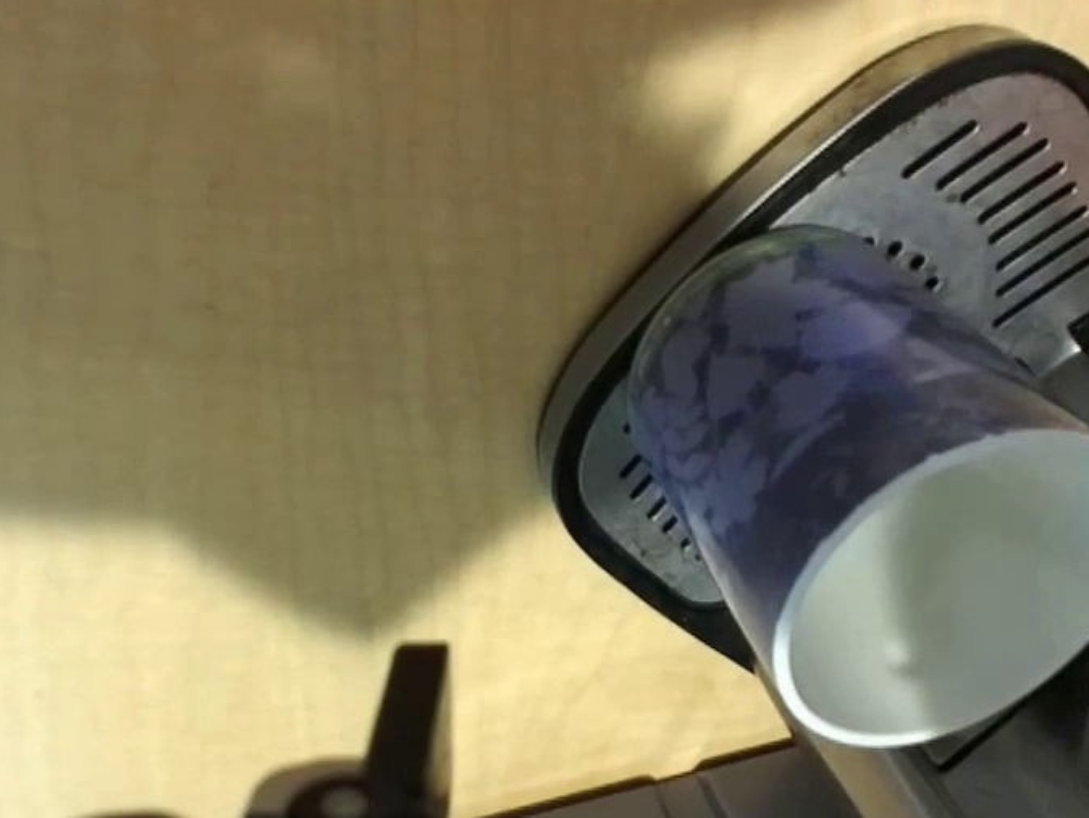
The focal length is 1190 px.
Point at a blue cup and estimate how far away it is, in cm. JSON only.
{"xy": [942, 558], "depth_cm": 25.1}
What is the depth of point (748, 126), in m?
0.28
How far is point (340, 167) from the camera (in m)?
0.26
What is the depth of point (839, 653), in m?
0.24
